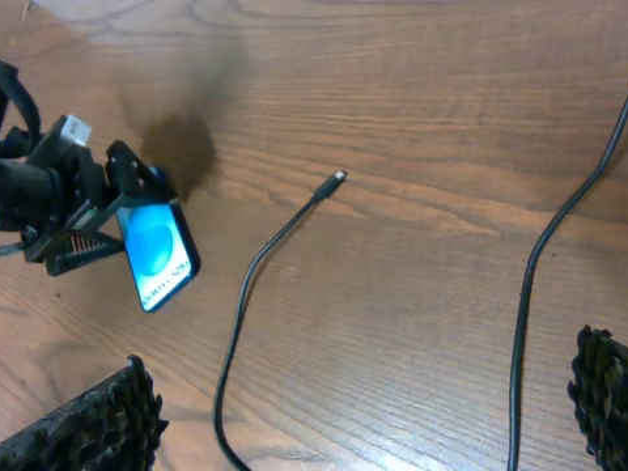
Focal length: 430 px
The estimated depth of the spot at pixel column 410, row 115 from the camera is 34.3 cm.
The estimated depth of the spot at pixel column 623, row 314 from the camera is 23.0 cm.
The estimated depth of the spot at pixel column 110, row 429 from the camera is 7.9 cm.
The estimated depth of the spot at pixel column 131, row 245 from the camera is 46.3 cm.
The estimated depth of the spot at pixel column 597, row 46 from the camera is 27.9 cm.
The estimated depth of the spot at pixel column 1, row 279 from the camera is 61.5 cm.
